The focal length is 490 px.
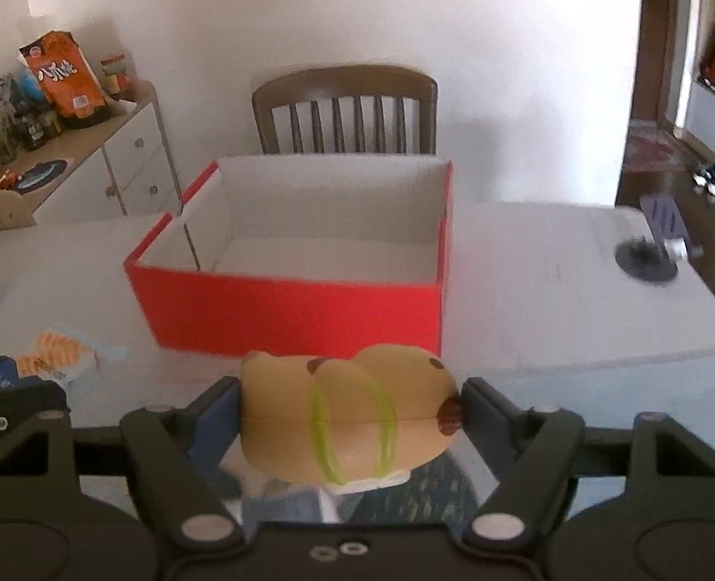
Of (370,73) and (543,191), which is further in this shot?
(543,191)

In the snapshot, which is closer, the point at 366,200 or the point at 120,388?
the point at 120,388

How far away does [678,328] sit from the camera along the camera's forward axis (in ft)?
1.41

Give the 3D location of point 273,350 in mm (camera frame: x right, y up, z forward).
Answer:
(-75, -54, 436)

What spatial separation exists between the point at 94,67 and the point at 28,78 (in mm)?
186

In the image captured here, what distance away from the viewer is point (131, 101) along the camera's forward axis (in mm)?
1066

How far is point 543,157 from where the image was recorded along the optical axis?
1.26 m

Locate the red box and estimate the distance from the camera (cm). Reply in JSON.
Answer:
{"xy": [294, 309], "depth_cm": 39.0}

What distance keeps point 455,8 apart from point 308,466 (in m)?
1.17

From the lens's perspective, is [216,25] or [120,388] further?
[216,25]

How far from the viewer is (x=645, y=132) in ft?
8.47

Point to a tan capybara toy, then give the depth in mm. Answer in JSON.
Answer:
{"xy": [346, 421], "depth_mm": 125}

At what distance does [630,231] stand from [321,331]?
42.7cm

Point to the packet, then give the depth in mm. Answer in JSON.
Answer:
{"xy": [62, 355], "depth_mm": 186}

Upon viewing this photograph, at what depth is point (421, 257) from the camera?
0.55 meters

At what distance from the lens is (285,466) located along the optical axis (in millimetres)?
127

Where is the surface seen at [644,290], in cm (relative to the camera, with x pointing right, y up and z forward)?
(31.7, -0.2, 47.9)

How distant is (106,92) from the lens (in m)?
1.07

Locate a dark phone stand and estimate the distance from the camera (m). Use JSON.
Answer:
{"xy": [647, 263], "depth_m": 0.510}

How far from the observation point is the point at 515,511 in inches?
2.42

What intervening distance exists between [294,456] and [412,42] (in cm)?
116.0
